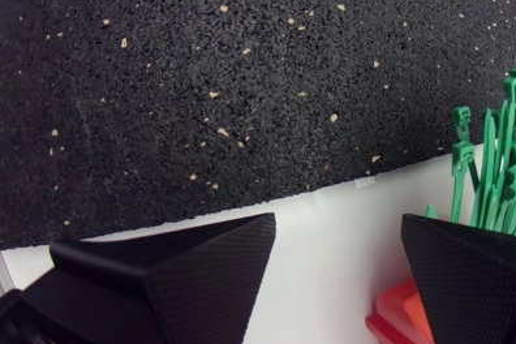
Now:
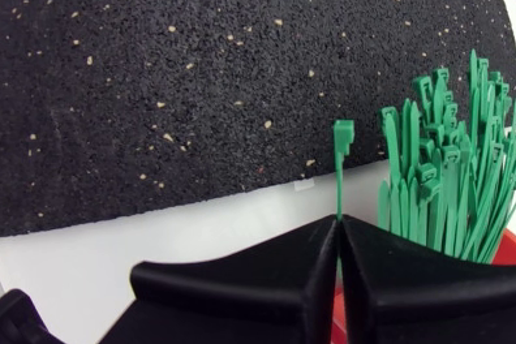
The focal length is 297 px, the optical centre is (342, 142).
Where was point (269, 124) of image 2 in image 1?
[335, 117]
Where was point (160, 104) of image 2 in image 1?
[213, 94]
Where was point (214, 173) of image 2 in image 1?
[276, 172]
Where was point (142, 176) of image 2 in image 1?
[193, 176]
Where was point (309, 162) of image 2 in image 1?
[374, 158]
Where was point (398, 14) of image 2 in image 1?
[452, 6]
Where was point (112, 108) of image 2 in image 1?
[154, 99]
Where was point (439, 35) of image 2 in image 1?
[489, 29]
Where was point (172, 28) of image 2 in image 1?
[224, 7]
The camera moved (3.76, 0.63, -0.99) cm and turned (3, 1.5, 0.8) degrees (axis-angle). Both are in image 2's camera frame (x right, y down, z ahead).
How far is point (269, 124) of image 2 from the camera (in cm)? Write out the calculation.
In image 1: (335, 117)
Lens distortion: small
With the camera's turn undone = (335, 117) rotated by (-3, -1.5, -0.8) degrees = (327, 133)
Shift in x = 327 - 269 = 58 px
Pixels from centre = 327 - 342 = -15 px
Depth = (focal length * move right - pixels from centre * move ahead) / shift = (297 * 3.76 - (-15) * (-0.99)) / 58 = (1116.72 - 14.85) / 58 = 1101.87 / 58 = 19.0 cm
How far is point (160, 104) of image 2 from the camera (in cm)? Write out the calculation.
In image 1: (213, 94)
Lens distortion: too large to triangulate
Depth ~ 15.4 cm
